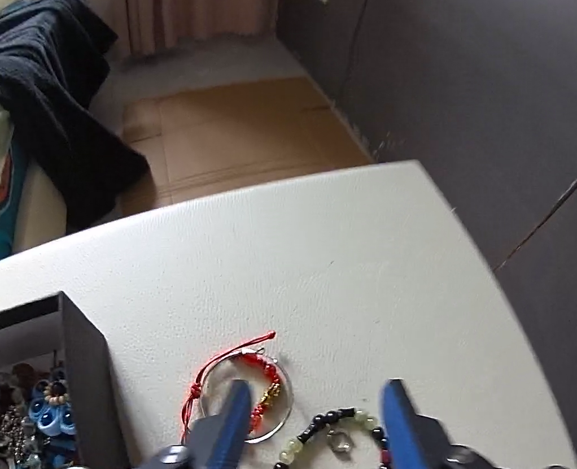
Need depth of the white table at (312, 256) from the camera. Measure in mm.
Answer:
Approximately 226 millimetres.
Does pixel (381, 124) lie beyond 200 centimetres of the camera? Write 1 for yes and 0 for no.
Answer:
0
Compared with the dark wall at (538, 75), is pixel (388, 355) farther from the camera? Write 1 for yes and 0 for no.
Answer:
0
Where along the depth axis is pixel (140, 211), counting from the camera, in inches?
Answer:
Estimated at 31.5 inches.
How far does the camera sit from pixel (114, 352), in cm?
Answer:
17.7 centimetres from the camera.
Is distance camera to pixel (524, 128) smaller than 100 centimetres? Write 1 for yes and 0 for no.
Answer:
1
